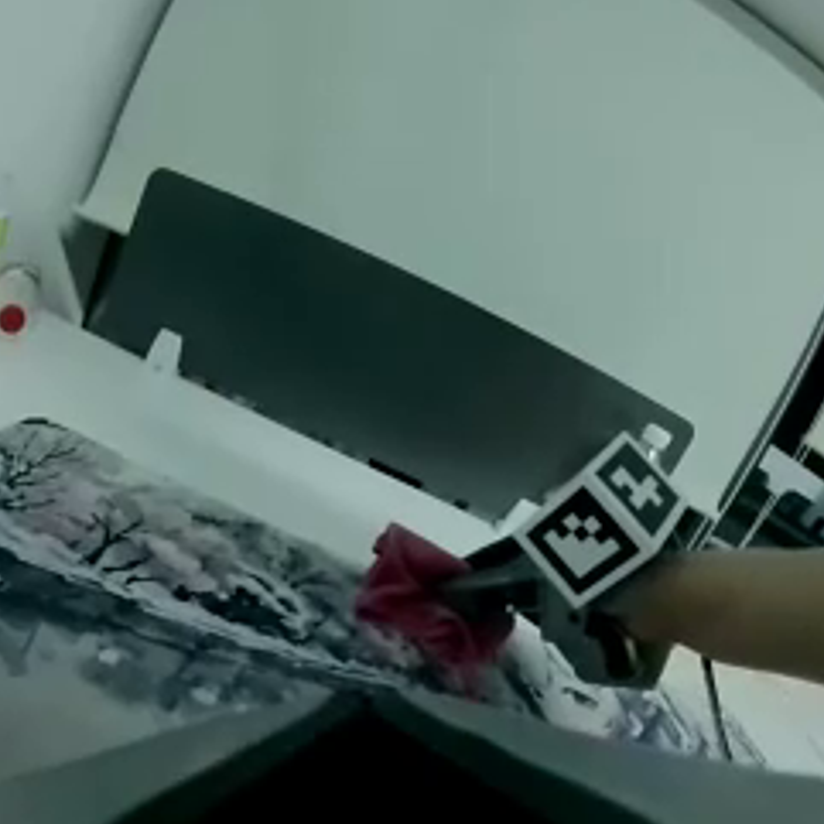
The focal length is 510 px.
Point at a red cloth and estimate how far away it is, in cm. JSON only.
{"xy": [405, 582], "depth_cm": 41.2}
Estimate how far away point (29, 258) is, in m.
0.781
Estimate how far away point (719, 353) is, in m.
0.798
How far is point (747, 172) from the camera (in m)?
0.705
